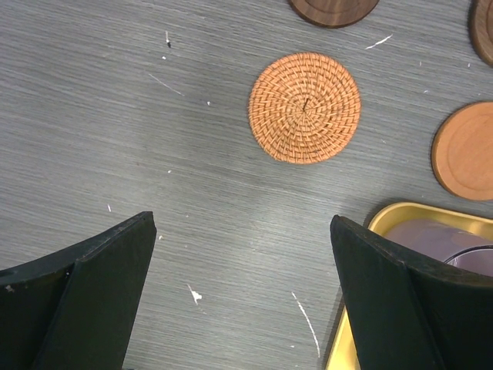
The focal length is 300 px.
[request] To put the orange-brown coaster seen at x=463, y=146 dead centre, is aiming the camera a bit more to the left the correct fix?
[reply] No
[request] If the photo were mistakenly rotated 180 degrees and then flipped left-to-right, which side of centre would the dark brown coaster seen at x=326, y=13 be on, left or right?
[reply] Right
